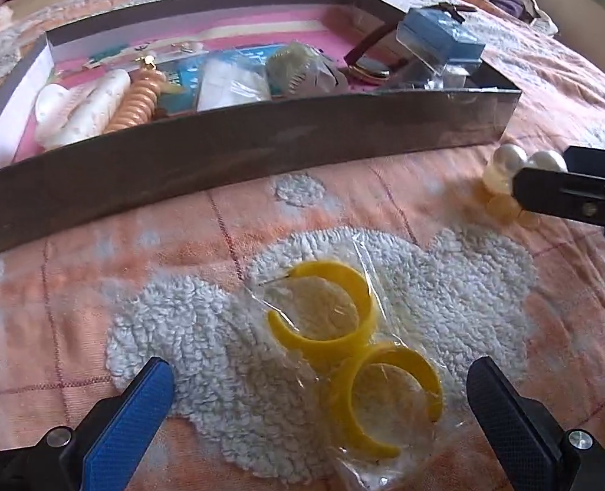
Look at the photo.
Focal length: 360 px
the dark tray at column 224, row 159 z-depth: 14.4 centimetres.
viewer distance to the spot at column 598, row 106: 29.2 centimetres.
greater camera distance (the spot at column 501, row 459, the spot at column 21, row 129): The spot at column 21, row 129.
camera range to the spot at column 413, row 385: 11.0 centimetres.
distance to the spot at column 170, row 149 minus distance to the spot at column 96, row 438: 6.6 centimetres.
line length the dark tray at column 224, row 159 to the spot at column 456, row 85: 14.2 centimetres.
